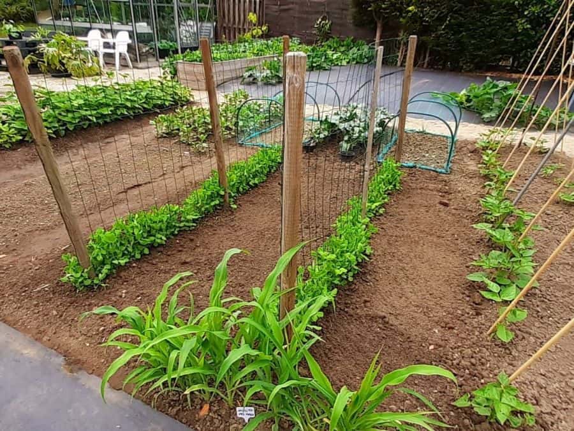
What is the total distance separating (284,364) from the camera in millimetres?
1355

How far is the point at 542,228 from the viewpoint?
2.43 m

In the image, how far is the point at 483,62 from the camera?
8484 millimetres

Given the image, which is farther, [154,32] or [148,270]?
[154,32]

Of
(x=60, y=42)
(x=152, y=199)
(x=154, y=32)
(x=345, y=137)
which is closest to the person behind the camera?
(x=152, y=199)

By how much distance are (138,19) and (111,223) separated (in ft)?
27.4

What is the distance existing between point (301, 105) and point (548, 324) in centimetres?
179

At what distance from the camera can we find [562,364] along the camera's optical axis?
5.51 feet

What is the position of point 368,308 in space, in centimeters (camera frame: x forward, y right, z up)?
(203, 47, -53)

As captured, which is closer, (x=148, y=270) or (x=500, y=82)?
(x=148, y=270)

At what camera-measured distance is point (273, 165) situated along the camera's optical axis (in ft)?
12.2

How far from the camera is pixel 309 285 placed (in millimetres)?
1913

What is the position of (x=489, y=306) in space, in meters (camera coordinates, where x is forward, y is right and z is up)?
(2.02, 1.14, -0.52)

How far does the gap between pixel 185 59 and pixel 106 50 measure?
8.51ft

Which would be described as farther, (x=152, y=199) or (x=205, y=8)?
(x=205, y=8)

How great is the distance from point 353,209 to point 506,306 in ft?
3.90

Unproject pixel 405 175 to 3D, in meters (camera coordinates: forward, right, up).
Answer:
(3.65, 1.21, 0.40)

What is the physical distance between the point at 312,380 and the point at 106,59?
11024 millimetres

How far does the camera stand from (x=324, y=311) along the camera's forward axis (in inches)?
78.7

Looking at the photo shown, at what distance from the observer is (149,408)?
4.85 ft

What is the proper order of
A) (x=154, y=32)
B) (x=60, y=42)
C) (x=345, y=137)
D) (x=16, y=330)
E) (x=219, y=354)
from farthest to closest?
(x=154, y=32) → (x=60, y=42) → (x=345, y=137) → (x=16, y=330) → (x=219, y=354)

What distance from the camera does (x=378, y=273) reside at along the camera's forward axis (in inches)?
90.8

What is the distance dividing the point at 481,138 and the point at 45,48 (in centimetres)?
759
